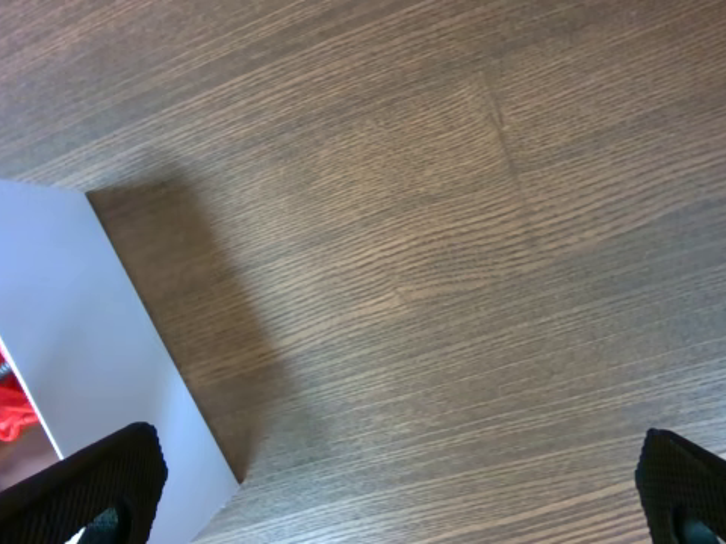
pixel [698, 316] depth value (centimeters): 23.0
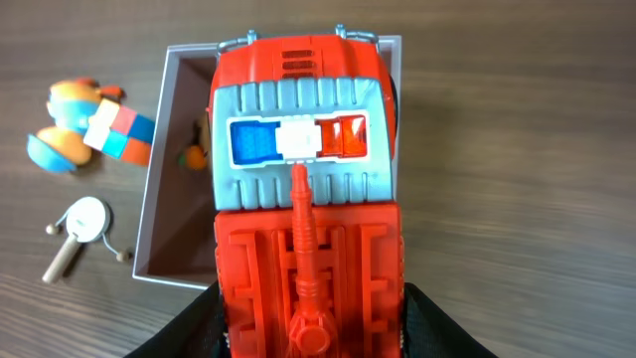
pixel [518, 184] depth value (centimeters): 28.3
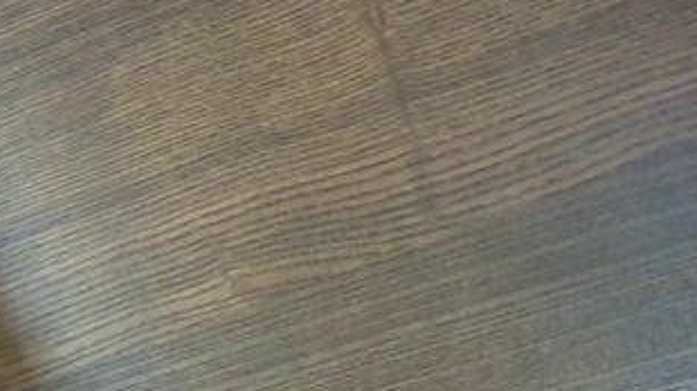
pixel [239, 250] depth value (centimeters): 25.4
